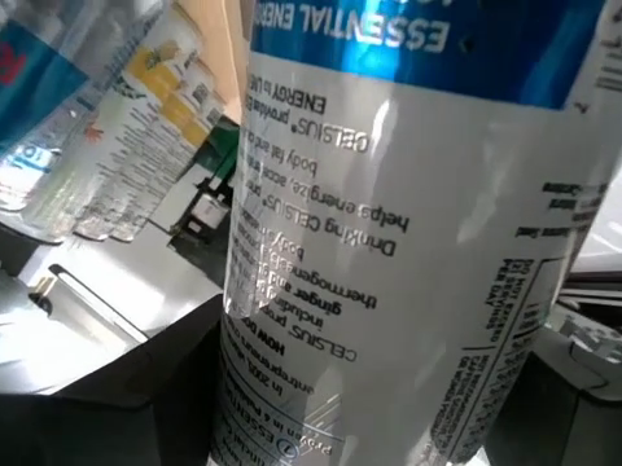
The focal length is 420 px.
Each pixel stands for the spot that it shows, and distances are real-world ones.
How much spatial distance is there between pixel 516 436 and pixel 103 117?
0.232 m

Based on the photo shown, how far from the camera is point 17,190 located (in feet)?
0.601

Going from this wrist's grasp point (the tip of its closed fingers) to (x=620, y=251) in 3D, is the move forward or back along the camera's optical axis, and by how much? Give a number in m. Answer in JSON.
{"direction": "forward", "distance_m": 0.162}

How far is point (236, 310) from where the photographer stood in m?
0.071

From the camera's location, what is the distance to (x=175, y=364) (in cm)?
6.6

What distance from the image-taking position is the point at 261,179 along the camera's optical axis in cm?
6.2

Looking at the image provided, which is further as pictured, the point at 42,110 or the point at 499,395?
the point at 42,110

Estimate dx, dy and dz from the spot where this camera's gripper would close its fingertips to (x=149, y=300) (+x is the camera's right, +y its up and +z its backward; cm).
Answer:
(-156.9, -63.9, -387.5)

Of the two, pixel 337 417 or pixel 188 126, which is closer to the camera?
pixel 337 417

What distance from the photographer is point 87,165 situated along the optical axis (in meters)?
0.230

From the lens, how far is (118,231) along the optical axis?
1.107ft

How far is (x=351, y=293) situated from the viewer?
5.7 cm

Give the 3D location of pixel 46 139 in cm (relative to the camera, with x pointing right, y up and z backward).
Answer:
(-11.2, 4.0, -17.2)

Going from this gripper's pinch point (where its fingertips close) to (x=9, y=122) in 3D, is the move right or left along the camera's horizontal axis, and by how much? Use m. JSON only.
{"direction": "left", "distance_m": 0.125}

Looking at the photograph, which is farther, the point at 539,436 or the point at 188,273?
the point at 188,273

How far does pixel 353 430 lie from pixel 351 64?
52 mm

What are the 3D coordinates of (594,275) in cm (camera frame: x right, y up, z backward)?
(20.3, -3.0, -30.6)

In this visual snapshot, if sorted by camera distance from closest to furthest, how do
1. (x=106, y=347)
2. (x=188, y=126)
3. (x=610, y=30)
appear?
(x=610, y=30), (x=188, y=126), (x=106, y=347)

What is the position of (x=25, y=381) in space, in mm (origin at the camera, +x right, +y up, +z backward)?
(-2041, -1060, -2872)

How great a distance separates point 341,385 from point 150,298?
13.983 feet

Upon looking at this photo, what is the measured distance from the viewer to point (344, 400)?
62mm

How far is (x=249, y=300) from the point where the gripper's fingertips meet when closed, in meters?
0.046

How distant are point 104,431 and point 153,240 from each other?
165.49 inches

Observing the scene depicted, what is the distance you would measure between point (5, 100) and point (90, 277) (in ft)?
14.662

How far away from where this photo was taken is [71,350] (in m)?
3.529

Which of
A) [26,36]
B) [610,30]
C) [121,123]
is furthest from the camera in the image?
[121,123]

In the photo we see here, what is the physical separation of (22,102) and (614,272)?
35.2 cm
